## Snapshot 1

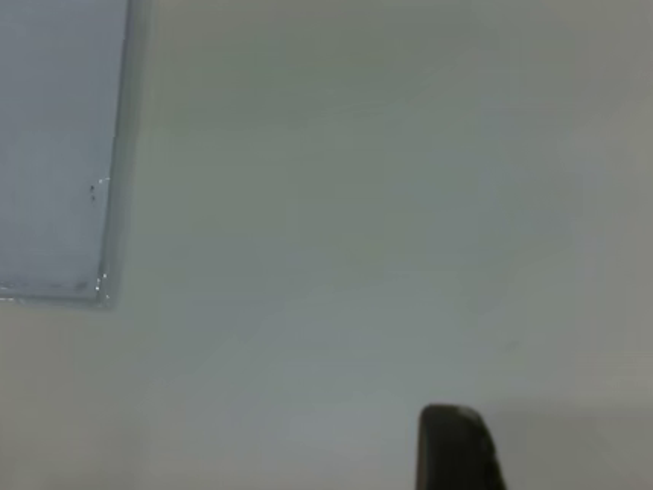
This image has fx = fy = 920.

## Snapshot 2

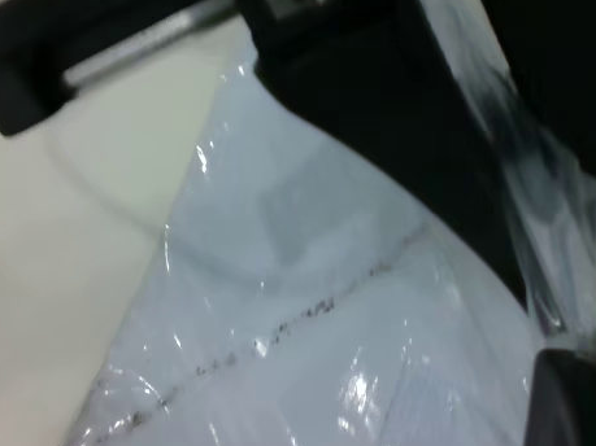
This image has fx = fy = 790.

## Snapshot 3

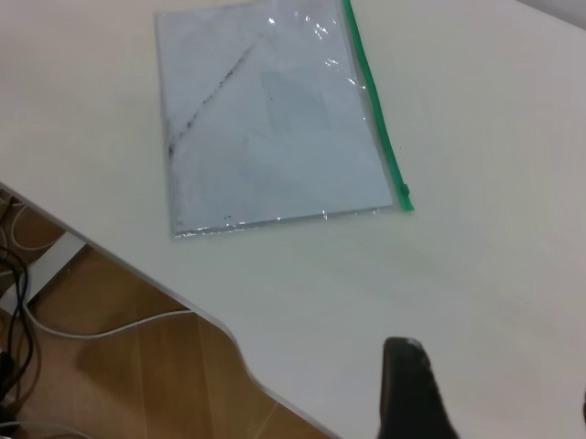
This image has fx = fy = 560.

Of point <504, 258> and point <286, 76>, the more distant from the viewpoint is point <286, 76>.
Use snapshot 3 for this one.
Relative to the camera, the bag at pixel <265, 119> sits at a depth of 60.3 centimetres.
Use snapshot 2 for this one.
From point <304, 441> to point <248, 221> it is 8.1 centimetres.
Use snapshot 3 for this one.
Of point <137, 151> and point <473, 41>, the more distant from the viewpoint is point <473, 41>.
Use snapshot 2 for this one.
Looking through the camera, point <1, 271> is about 31.6 centimetres away.
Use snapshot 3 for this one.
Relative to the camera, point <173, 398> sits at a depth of 126.4 centimetres.
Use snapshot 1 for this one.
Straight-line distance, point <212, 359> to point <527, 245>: 15.2 centimetres.
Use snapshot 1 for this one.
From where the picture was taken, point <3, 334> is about 43.2 centimetres away.
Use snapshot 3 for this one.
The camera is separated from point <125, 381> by 128.0 centimetres.
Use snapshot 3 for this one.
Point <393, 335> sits 48.4 centimetres from the camera.
